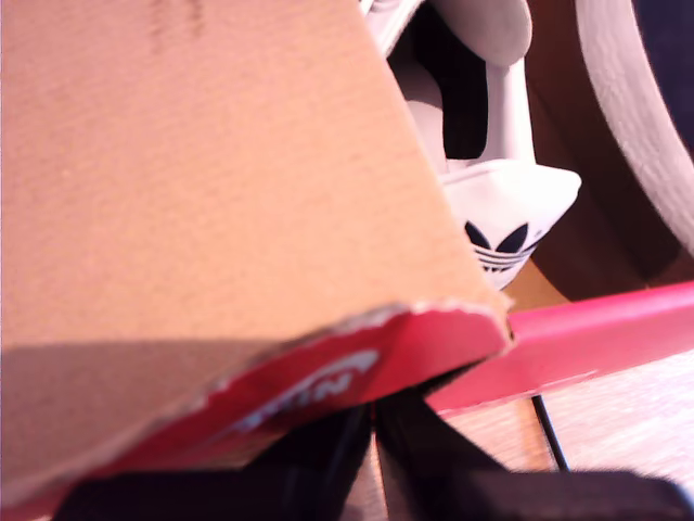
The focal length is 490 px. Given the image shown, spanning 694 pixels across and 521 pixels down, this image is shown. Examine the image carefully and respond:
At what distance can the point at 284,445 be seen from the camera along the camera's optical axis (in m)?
0.088

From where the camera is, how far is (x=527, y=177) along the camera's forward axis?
0.155m

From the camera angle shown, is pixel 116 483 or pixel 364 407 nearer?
pixel 116 483

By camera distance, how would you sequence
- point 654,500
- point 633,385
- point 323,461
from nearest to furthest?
point 654,500 < point 323,461 < point 633,385

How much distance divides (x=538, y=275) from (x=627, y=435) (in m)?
0.087

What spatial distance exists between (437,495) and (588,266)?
234 mm

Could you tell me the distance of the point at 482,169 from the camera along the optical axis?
0.514ft

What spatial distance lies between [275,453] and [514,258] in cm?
11.4

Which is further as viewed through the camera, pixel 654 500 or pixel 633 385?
pixel 633 385

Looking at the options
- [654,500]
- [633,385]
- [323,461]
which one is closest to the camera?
[654,500]

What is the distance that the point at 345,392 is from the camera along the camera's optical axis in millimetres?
89

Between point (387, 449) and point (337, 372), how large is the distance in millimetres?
32

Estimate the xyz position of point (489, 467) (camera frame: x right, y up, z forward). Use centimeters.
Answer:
(2.0, -3.1, 7.7)

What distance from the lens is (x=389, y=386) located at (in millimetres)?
95

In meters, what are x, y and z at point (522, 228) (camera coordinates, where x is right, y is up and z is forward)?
(0.053, 0.014, 0.160)

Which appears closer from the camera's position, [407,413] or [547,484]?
[547,484]

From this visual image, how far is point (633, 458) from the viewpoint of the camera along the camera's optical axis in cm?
23.3

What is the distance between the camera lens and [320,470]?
7.8cm

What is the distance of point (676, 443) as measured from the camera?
0.247 m

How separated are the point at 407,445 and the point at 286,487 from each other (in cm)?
3.5

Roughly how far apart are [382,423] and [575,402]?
167mm

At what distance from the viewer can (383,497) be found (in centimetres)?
18.6

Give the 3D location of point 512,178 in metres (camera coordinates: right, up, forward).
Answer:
(0.048, 0.029, 0.154)
